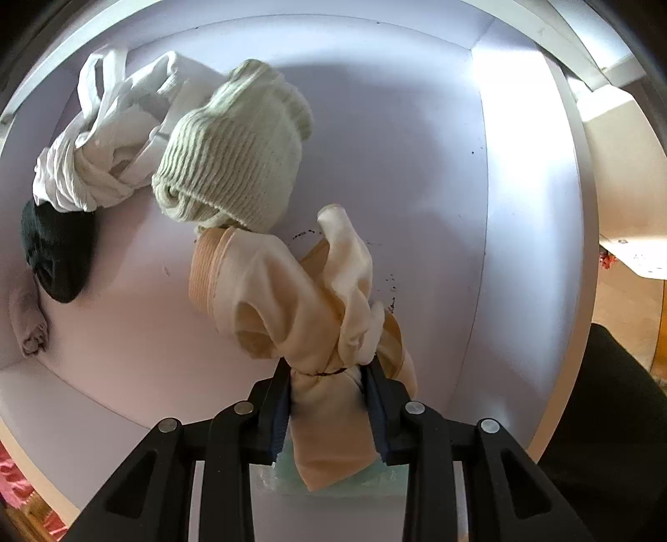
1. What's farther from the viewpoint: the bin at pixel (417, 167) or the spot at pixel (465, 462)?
The bin at pixel (417, 167)
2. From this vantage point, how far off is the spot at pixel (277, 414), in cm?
Approximately 7.6 cm
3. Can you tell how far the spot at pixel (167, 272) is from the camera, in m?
Approximately 0.136 m
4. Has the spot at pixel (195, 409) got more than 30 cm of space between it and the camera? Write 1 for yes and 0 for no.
0
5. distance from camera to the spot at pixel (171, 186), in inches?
Approximately 3.8 in
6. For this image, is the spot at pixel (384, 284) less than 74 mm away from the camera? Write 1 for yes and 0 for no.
0
